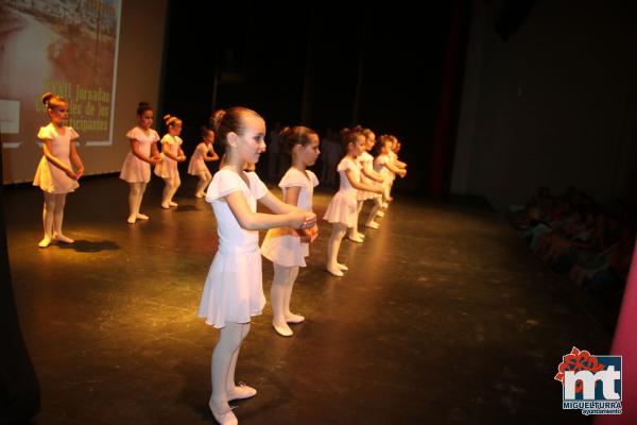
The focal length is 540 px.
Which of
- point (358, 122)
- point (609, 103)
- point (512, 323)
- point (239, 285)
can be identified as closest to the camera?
point (239, 285)

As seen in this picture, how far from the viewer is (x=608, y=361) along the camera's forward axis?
2029mm

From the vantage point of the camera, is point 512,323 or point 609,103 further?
point 609,103

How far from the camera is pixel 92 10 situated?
8.48 metres

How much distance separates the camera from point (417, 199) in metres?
11.6

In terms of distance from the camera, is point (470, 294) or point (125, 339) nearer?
point (125, 339)

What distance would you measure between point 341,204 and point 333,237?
12.4 inches

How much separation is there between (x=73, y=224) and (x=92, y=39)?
13.7ft

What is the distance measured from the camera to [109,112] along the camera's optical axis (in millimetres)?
9438

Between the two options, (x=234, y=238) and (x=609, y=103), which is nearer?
(x=234, y=238)

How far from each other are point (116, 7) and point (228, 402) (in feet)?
27.6

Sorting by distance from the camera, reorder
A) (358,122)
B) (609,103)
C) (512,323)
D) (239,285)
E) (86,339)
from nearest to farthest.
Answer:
1. (239,285)
2. (86,339)
3. (512,323)
4. (609,103)
5. (358,122)

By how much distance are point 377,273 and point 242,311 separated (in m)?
2.94

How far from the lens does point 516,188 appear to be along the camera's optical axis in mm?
12305

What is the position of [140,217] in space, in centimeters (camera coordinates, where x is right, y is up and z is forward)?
(-210, -6, 634)

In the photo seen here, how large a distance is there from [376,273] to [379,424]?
2612 mm

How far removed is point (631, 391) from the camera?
5.58ft

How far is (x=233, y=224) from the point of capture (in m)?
2.16

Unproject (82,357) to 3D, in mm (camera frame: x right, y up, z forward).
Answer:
(-1212, -744, 2748)

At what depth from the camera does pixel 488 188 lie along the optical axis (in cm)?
1309

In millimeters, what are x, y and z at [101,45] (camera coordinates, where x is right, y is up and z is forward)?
(-3580, 2757, 8828)

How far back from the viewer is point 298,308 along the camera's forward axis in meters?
3.80

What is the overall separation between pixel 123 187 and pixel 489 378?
7258 mm
